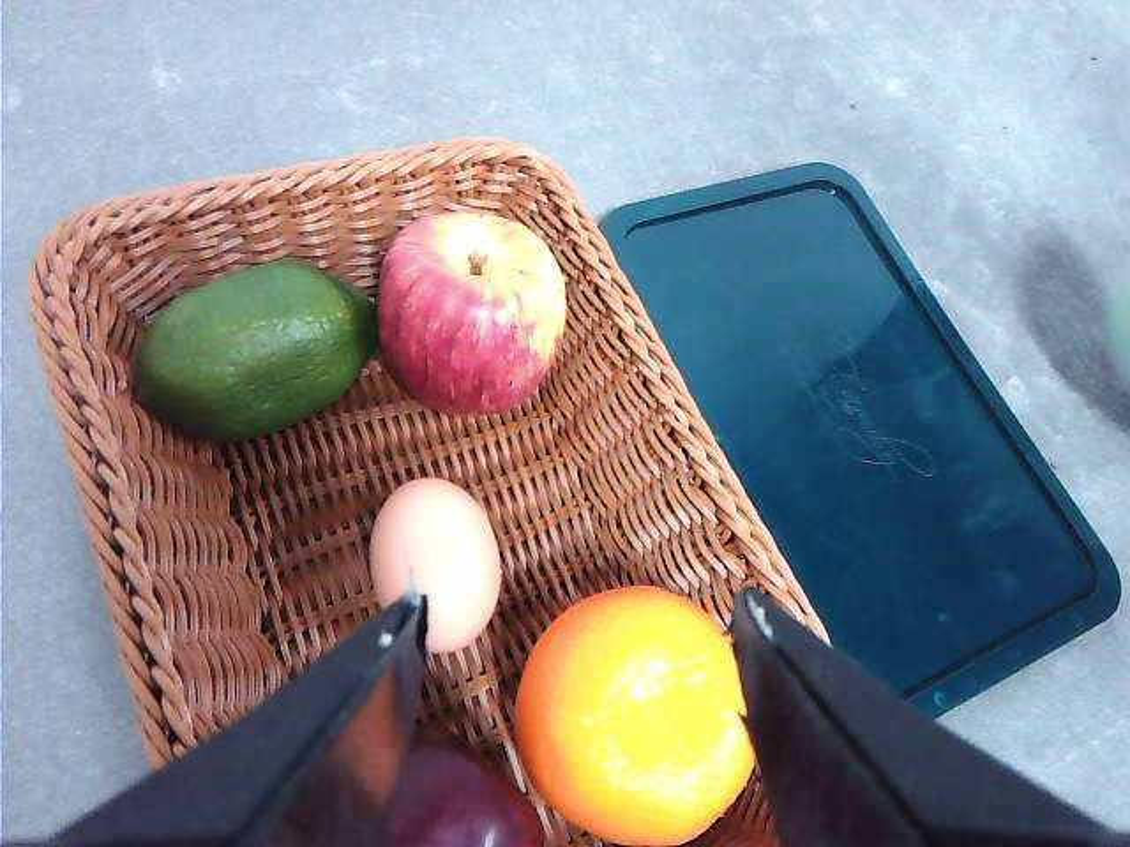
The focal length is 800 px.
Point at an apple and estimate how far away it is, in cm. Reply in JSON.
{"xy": [472, 313], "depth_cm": 27.5}
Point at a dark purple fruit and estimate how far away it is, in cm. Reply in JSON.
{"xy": [456, 803], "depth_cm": 21.8}
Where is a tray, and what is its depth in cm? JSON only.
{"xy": [866, 443], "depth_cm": 38.3}
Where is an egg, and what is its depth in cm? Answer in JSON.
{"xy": [436, 558], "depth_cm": 26.4}
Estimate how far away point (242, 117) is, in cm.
39.1
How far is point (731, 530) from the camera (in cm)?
28.3
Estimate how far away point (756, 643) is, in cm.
11.0
